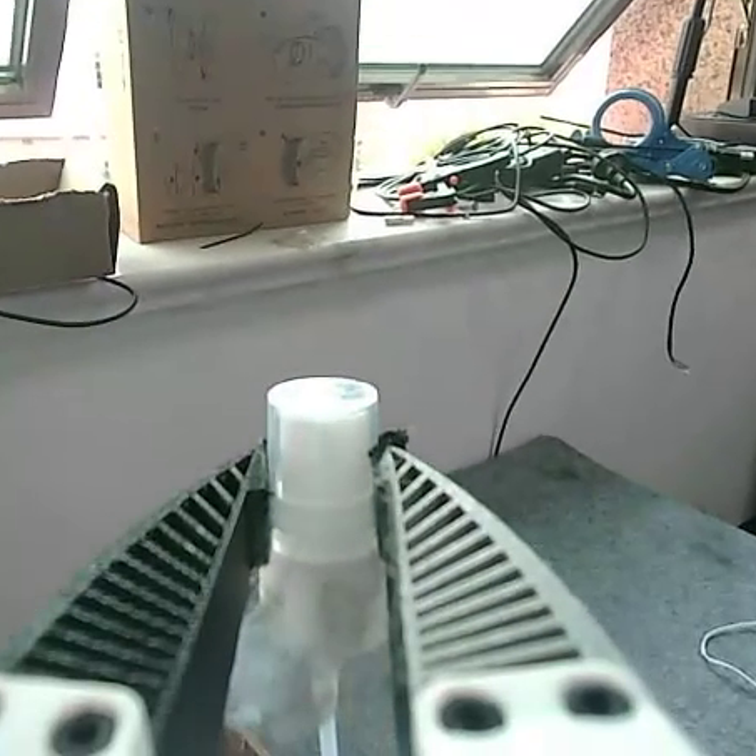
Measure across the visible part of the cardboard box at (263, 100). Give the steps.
Real span ≈ 18.2 cm
Opposite edges: (106, 97), (355, 102)
Apparent span = √((355 − 106)² + (102 − 97)²) = 249 px
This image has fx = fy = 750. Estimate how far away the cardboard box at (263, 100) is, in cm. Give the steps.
Distance from the camera = focal length × real span ÷ apparent span = 750 × 18.2 ÷ 249 = 54.8 cm
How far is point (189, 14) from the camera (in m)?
0.485
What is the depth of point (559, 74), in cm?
117.4
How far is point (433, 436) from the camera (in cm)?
72.0
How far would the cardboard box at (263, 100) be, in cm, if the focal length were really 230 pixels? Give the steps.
Distance from the camera = focal length × real span ÷ apparent span = 230 × 18.2 ÷ 249 = 16.8 cm
